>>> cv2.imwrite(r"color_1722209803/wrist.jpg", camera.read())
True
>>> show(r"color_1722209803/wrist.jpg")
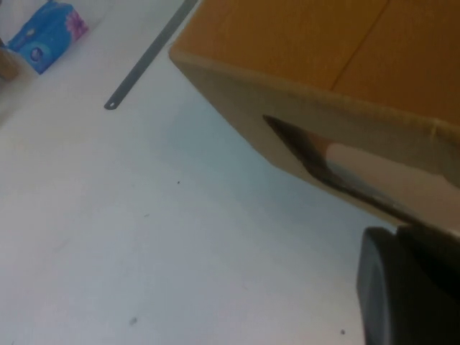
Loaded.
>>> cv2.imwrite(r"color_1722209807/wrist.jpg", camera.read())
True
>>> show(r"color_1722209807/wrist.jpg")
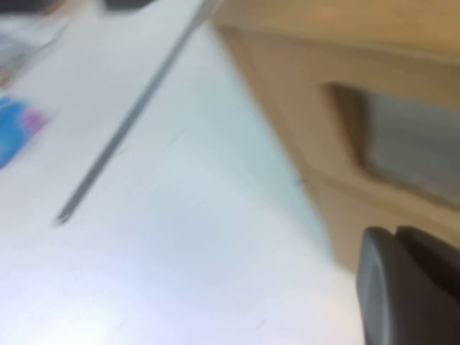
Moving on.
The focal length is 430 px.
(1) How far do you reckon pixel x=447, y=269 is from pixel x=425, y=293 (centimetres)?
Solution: Approx. 2.4 cm.
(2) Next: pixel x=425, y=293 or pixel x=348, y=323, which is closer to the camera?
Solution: Pixel x=425, y=293.
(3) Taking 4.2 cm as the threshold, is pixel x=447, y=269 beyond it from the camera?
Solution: Yes.
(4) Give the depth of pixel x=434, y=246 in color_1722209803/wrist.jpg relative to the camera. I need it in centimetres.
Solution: Approx. 9.4 cm.
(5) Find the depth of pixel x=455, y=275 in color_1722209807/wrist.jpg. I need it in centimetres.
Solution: Approx. 7.9 cm.
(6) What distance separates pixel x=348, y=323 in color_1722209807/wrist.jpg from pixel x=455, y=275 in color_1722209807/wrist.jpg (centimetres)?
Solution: Approx. 23.4 cm.
